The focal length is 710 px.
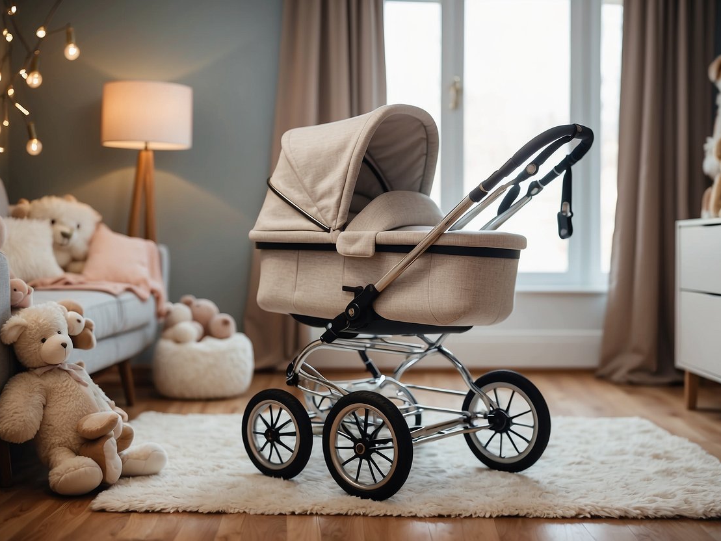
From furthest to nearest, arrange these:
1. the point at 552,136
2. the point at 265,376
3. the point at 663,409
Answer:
the point at 265,376 > the point at 663,409 > the point at 552,136

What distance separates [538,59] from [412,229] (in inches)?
97.8

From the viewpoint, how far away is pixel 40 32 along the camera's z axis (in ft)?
10.5

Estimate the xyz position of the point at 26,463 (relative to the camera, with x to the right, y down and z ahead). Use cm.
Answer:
(-105, 60, 221)

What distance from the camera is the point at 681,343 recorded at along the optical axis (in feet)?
10.3

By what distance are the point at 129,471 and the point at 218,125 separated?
90.7 inches

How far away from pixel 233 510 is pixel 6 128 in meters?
2.76

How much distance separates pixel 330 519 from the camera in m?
1.78

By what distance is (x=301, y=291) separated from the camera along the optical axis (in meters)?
2.08

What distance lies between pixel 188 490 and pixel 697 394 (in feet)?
7.52

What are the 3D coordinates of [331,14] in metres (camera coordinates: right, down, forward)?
(-0.15, -1.36, 3.77)

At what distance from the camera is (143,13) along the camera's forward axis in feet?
12.4

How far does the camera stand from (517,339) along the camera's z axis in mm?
4016

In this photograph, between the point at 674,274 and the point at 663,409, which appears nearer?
the point at 663,409

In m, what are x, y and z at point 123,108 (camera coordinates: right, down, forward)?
(-1.12, -0.77, 3.34)

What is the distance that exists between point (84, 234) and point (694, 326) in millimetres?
2683

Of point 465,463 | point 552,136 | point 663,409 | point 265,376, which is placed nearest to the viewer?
point 552,136

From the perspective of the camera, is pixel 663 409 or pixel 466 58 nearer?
pixel 663 409

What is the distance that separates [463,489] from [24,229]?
2073 millimetres

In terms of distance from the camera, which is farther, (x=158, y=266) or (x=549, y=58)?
(x=549, y=58)

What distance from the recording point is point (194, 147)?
3.86 m

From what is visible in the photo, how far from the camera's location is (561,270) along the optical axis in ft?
13.6

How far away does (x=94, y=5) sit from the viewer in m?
3.76
